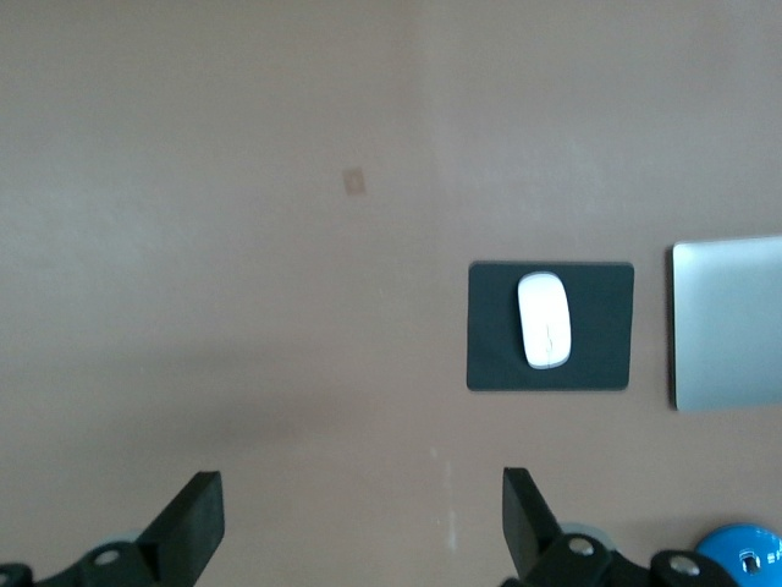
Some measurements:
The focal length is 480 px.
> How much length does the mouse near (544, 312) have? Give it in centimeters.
11.9 centimetres
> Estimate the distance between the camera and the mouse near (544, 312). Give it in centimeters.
56.6 centimetres
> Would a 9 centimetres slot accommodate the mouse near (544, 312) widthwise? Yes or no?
yes
